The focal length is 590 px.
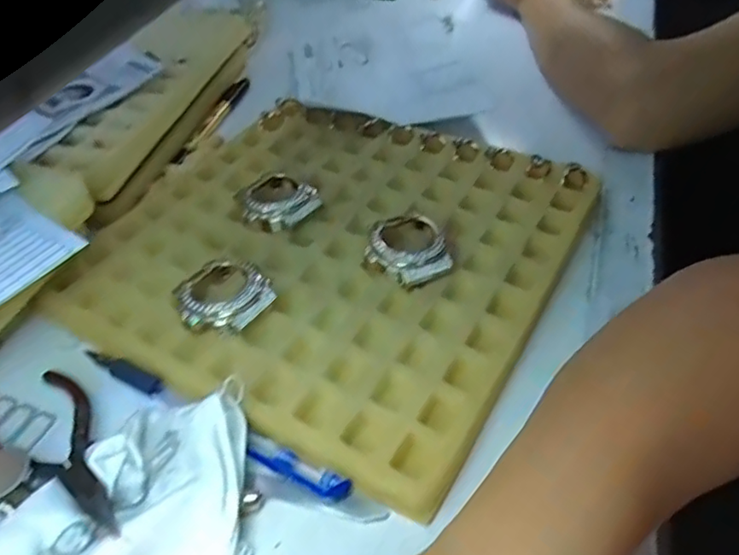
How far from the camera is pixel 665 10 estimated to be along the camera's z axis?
1.115 meters

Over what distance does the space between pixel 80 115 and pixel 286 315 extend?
0.223m

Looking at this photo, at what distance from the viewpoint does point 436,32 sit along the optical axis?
566 mm

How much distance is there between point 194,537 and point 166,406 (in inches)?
2.98

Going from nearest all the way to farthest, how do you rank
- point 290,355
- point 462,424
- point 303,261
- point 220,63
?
1. point 462,424
2. point 290,355
3. point 303,261
4. point 220,63

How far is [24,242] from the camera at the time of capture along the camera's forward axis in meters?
0.275

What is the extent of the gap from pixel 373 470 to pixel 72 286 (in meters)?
0.202

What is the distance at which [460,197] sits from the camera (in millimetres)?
374

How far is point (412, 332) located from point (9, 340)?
0.224 meters

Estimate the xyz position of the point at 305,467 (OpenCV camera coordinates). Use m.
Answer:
(-0.028, 0.083, 0.258)

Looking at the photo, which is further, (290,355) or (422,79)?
(422,79)

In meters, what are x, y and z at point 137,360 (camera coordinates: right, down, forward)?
(-0.118, 0.042, 0.301)

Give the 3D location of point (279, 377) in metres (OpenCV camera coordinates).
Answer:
(-0.043, 0.048, 0.283)

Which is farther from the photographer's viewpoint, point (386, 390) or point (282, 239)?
point (282, 239)

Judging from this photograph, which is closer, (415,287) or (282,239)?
(415,287)

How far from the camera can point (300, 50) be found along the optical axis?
574mm

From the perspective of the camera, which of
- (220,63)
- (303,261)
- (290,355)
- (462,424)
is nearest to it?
(462,424)

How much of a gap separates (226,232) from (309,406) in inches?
5.48

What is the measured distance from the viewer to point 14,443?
0.276m

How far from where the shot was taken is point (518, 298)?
12.27 inches

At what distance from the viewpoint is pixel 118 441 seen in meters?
0.255

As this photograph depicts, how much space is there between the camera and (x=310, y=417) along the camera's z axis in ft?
0.871

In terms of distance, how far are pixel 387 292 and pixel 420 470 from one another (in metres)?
0.104
